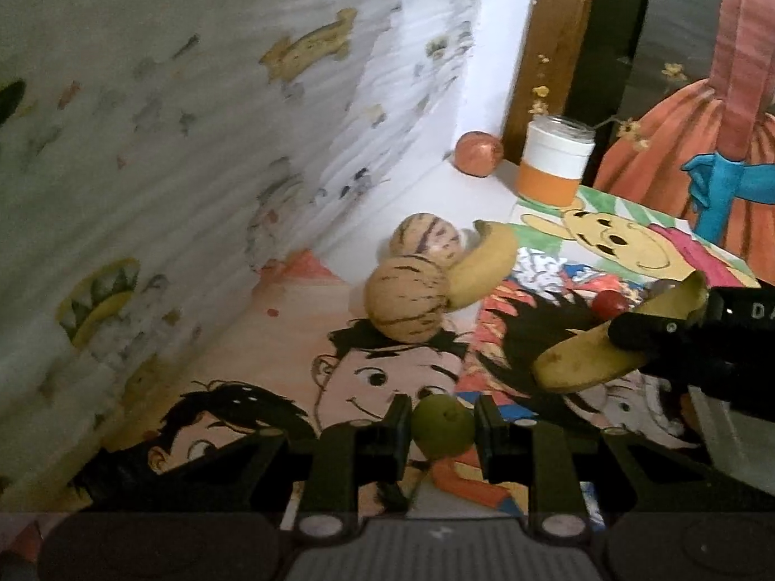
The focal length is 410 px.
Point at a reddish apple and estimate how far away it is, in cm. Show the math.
Location: (481, 153)
Edges: (454, 146), (500, 161)
Apparent span = √((500 − 454)² + (161 − 146)²) = 48 px
True span ≈ 6.3 cm
Depth = focal length × true span / apparent span = 410 × 6.3 / 48 = 53.8 cm
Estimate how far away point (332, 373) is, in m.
0.222
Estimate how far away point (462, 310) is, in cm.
28.9
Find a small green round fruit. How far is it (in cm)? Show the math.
Location: (443, 430)
Edges: (437, 394), (448, 457)
Apparent span = √((448 − 437)² + (457 − 394)²) = 64 px
True span ≈ 2.2 cm
Depth = focal length × true span / apparent span = 410 × 2.2 / 64 = 14.1 cm
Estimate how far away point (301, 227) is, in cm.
23.6
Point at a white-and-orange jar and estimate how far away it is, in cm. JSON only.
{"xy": [556, 162], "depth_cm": 45.7}
